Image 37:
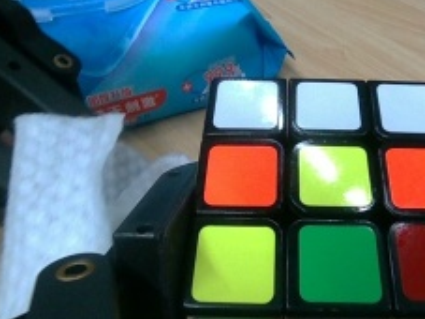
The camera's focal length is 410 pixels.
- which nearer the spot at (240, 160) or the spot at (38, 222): spot at (240, 160)
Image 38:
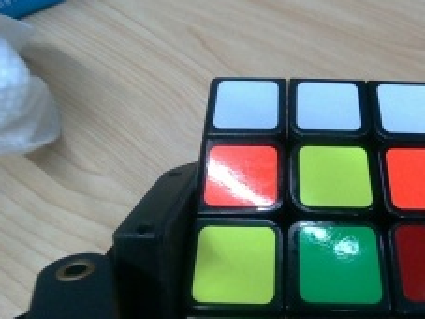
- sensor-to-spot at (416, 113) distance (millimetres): 76
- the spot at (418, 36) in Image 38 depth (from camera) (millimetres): 209
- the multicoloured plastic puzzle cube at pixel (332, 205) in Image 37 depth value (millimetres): 69
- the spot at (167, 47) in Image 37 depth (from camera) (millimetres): 238
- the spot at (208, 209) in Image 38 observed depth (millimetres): 72
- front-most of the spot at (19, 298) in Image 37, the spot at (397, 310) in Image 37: spot at (397, 310) in Image 37
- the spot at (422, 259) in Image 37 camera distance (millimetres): 62
